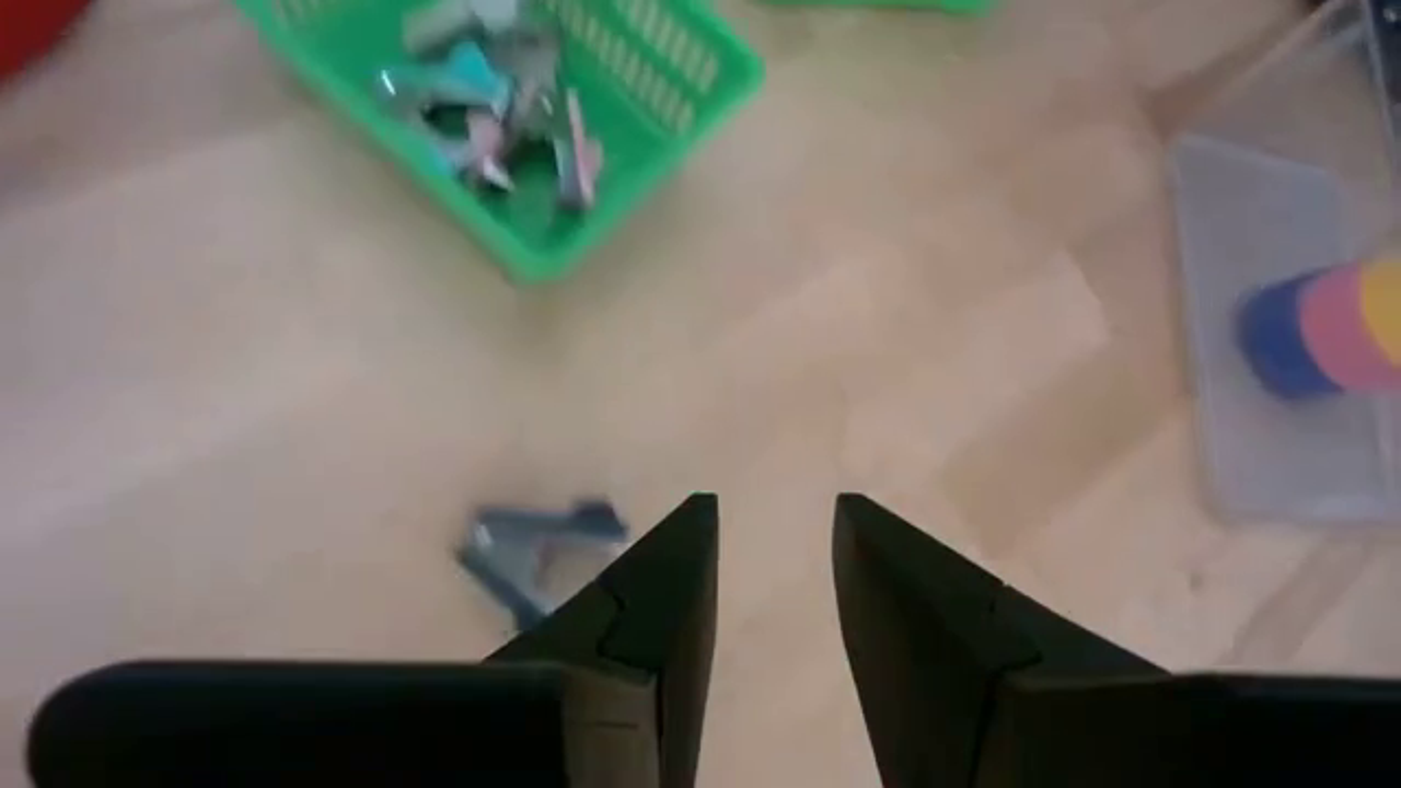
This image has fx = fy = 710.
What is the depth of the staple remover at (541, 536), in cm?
23.7
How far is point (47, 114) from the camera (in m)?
0.228
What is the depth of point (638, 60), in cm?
27.0
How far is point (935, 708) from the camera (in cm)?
6.8
